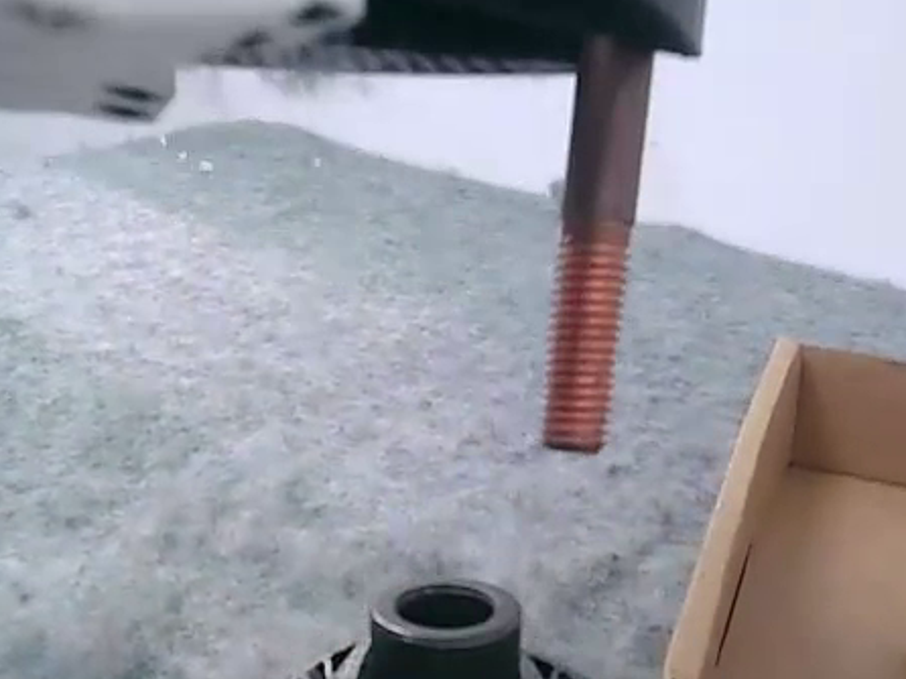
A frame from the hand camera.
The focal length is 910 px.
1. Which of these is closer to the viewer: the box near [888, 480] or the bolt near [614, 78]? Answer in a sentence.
Between the box near [888, 480] and the bolt near [614, 78], the one closer to the camera is the bolt.
